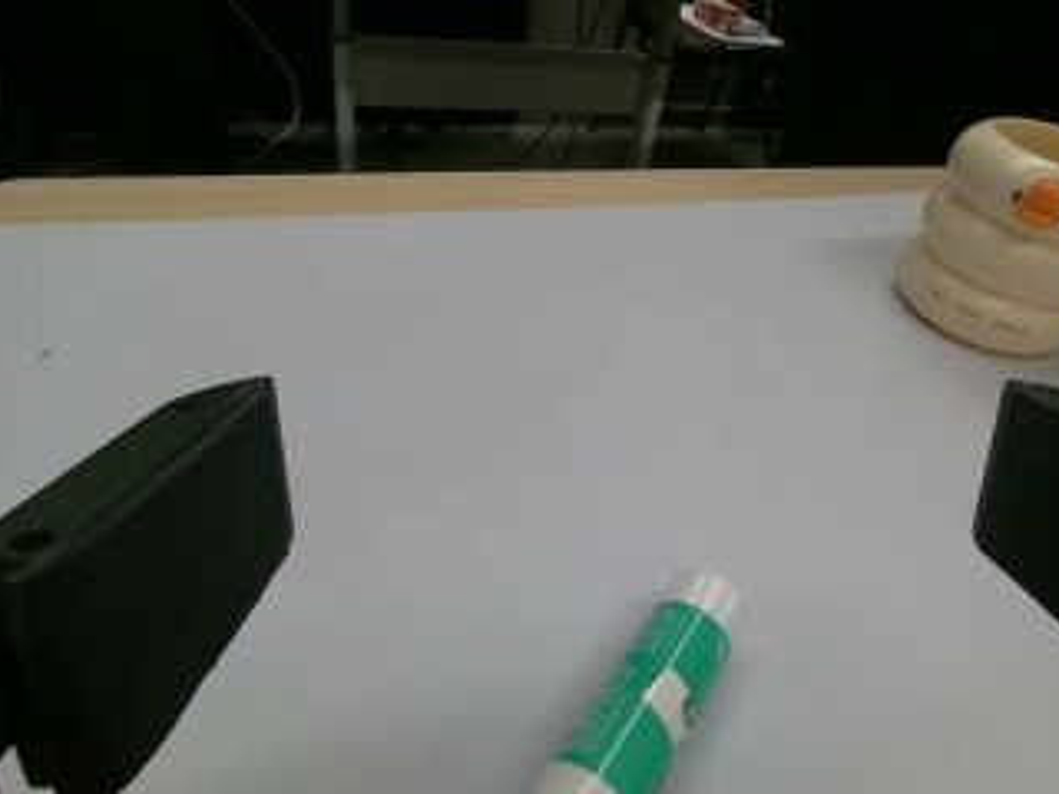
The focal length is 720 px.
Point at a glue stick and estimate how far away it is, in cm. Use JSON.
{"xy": [646, 686], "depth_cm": 18.4}
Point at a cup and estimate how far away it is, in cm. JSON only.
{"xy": [1034, 233], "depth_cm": 34.2}
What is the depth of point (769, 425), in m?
0.31
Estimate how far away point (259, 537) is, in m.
0.08
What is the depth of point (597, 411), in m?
0.30
